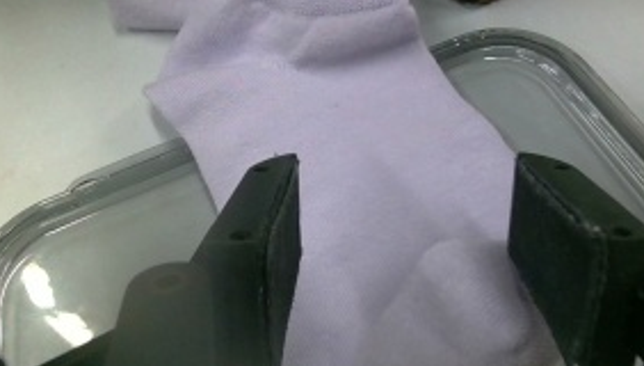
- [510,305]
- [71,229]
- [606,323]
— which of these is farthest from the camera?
[71,229]

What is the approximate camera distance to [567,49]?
0.156m

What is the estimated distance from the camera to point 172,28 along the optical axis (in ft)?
0.638

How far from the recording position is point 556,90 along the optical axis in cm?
15.2

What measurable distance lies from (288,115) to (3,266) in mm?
97

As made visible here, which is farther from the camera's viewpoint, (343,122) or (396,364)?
(343,122)

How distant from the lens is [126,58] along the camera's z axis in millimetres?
197

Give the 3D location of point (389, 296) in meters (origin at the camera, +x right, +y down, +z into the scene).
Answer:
(0.014, 0.023, 0.102)

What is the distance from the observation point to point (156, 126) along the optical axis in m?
0.177

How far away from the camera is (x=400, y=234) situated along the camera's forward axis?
11.4cm

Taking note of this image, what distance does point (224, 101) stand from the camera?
0.161m

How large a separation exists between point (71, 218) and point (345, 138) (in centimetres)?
9.1

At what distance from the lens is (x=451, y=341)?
0.086 m

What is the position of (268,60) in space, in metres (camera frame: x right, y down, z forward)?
(-0.018, -0.041, 0.165)

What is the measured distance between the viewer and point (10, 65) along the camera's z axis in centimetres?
20.8

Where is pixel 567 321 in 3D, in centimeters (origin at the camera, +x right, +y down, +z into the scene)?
(3.5, 2.0, 7.0)

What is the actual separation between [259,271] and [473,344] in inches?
1.63

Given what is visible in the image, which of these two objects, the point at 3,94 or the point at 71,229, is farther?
the point at 3,94

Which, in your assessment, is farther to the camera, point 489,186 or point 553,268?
point 489,186

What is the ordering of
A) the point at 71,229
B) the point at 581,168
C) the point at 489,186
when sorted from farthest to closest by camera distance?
the point at 71,229 → the point at 581,168 → the point at 489,186

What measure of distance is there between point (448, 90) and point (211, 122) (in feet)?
0.244

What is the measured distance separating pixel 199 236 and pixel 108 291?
30mm

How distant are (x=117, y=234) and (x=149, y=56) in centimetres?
7.5
